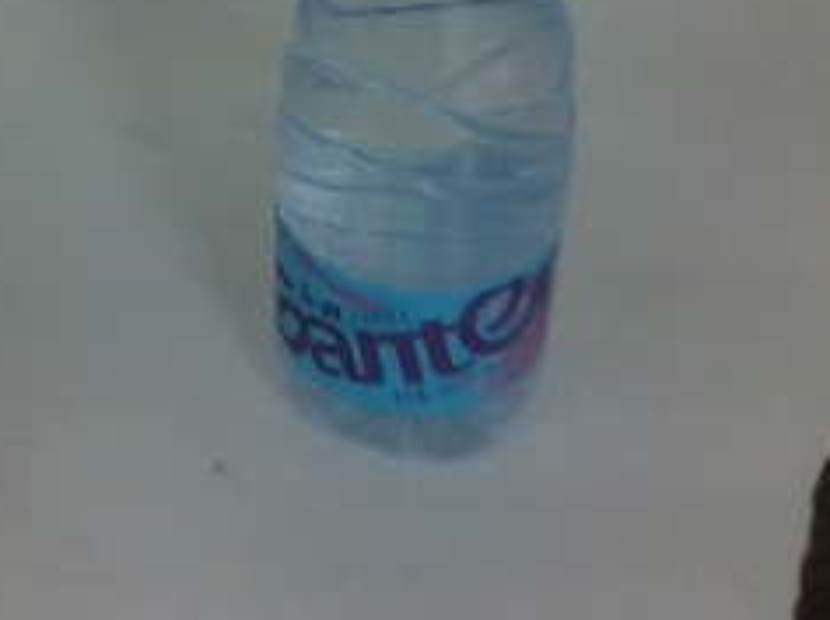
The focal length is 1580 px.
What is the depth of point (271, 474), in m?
0.38
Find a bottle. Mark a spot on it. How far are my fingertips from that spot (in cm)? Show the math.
Where the fingertips would meet: at (344, 550), depth ≈ 11.9 cm
Bottle: at (432, 57), depth ≈ 31.0 cm
Forward = object depth - fingertip depth = 31.0 - 11.9 = 19.1 cm
Right of the fingertips ≈ 2.8 cm
Down from the fingertips ≈ -4.5 cm
Total distance = sqrt(forward^2 + right^2 + down^2) = sqrt(19.1^2 + 2.8^2 + (-4.5)^2) = 19.8 cm
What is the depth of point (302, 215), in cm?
34.5
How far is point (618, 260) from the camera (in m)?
0.44
